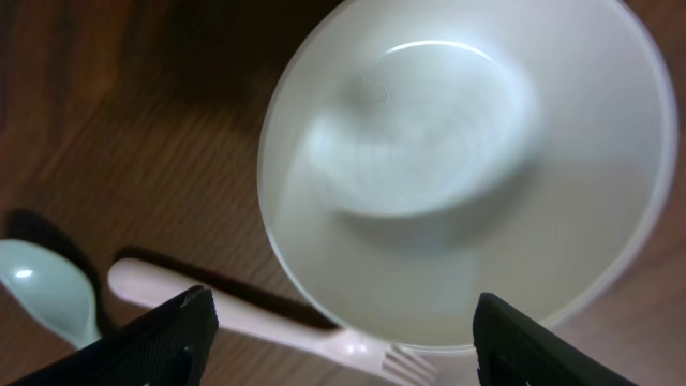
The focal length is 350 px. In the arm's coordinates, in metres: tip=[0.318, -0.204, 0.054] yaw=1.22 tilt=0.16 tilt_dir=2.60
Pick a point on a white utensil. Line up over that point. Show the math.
White utensil: pixel (44, 280)
Where the gripper would land: (336, 255)
Error right in the picture ≈ -0.134 m
Error up in the picture ≈ -0.024 m
Picture right, in the arm's axes = (cos(yaw), sin(yaw)) = (cos(1.22), sin(1.22)) = (0.344, 0.939)
Picture up, in the arm's axes = (-sin(yaw), cos(yaw)) = (-0.939, 0.344)
Move = error right * picture right + error up * picture up = -0.134 * (0.344, 0.939) + (-0.024) * (-0.939, 0.344) = (-0.024, -0.134) m
Target = tip + move = (0.318, -0.204) + (-0.024, -0.134) = (0.294, -0.338) m
Distance to move = sqrt((-0.024)^2 + (-0.134)^2) = 0.136 m
Lined up to begin with (within 0.02 m)? 0.136 >= 0.02, so no
